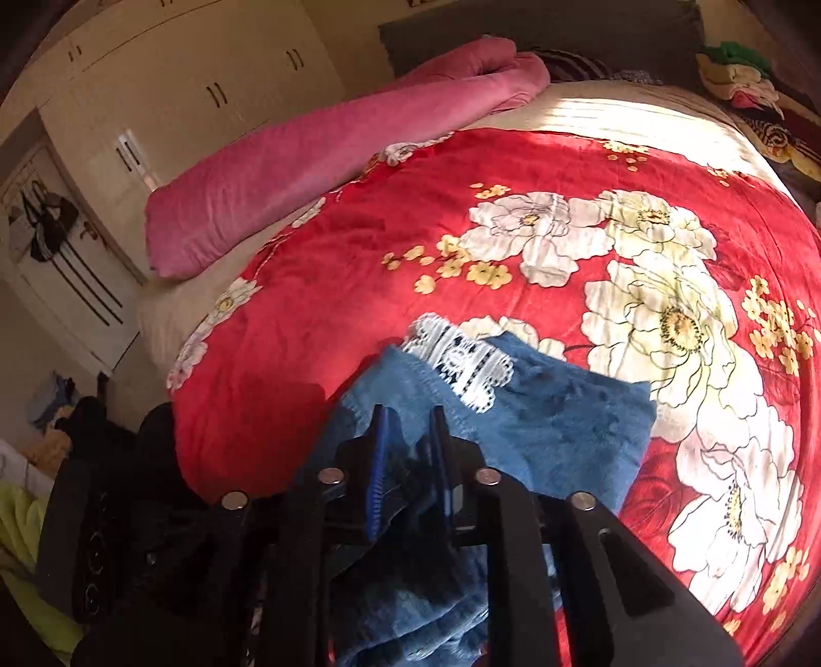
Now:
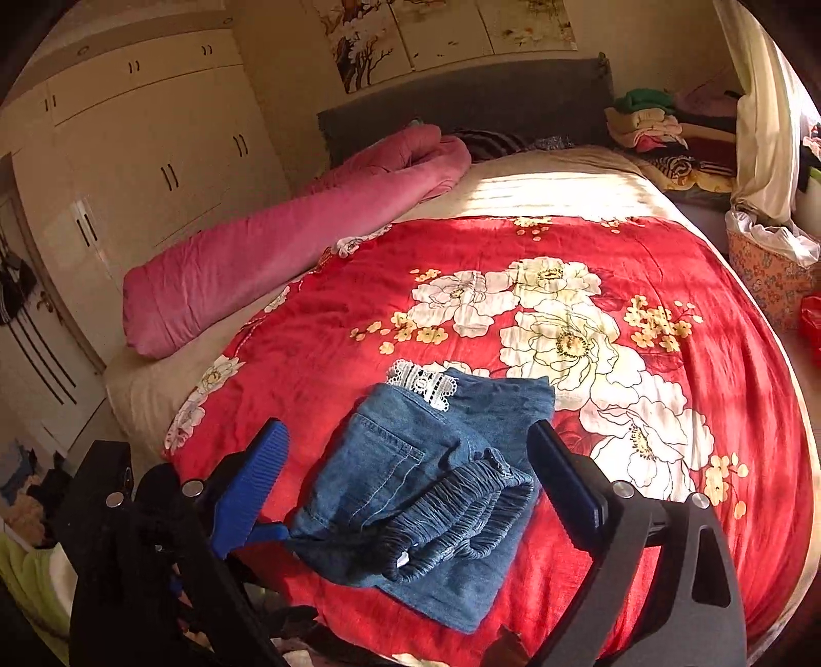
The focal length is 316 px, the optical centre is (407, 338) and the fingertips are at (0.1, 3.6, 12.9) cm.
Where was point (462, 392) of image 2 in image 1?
[519, 383]
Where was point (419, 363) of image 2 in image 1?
[464, 315]
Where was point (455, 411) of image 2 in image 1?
[501, 411]
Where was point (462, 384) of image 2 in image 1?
[521, 370]
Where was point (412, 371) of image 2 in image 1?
[445, 335]
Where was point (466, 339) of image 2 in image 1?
[536, 288]
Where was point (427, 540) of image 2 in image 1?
[397, 634]
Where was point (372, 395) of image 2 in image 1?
[374, 366]
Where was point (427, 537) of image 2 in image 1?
[397, 630]
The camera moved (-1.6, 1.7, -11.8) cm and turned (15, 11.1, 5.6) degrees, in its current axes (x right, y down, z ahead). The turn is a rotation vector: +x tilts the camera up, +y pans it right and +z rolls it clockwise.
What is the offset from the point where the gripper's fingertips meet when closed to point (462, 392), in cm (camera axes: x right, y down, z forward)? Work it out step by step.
Match in image 1: (519, 383)
Lens distortion: small
Without the rotation = (519, 383) rotated by (-15, -11.1, -5.6) degrees = (467, 459)
Shift in y = 459 - 392 = 67 px
Pixels from centre = 459 - 338 = 121 px
Depth = (focal length * move down - pixels from centre * move ahead) / shift = (316 * 1.7 - 121 * (-11.8)) / 67 = (537.2 - (-1427.8)) / 67 = 1965 / 67 = 29.3 cm
Right of the camera = (x - centre x) * depth / focal length = (462 - 407) * 29.3 / 316 = 5.1 cm
Down from the camera = (y - centre y) * depth / focal length = (392 - 338) * 29.3 / 316 = 5.0 cm
Offset = (right, down, depth) - fingertips = (5.1, 5.0, 29.3) - (0.1, 3.6, 12.9) = (5.0, 1.4, 16.4) cm
Between the fingers? no
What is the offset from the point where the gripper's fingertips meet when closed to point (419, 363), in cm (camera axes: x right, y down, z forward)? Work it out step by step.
Match in image 1: (464, 315)
Lens distortion: small
Without the rotation = (464, 315) rotated by (-15, -11.1, -5.6) degrees = (404, 396)
Shift in y = 396 - 363 = 33 px
Pixels from centre = 396 - 338 = 58 px
Depth = (focal length * move down - pixels from centre * move ahead) / shift = (316 * 1.7 - 58 * (-11.8)) / 33 = (537.2 - (-684.4)) / 33 = 1221.6 / 33 = 37.0 cm
Right of the camera = (x - centre x) * depth / focal length = (419 - 407) * 37.0 / 316 = 1.4 cm
Down from the camera = (y - centre y) * depth / focal length = (363 - 338) * 37.0 / 316 = 2.9 cm
Offset = (right, down, depth) - fingertips = (1.4, 2.9, 37.0) - (0.1, 3.6, 12.9) = (1.3, -0.7, 24.1) cm
Between the fingers? no
